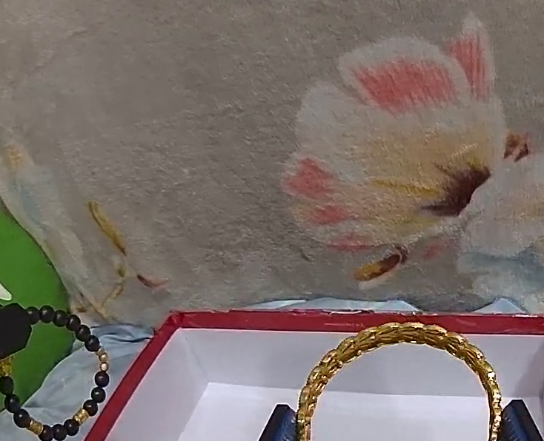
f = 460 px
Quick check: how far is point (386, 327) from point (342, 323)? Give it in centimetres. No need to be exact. 22 cm
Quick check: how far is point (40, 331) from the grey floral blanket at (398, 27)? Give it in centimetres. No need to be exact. 55 cm
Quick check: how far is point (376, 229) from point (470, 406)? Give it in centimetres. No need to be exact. 17 cm
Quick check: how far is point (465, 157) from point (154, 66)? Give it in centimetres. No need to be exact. 26 cm
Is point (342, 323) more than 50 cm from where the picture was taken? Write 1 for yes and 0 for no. 0
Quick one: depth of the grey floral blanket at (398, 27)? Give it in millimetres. 277 mm
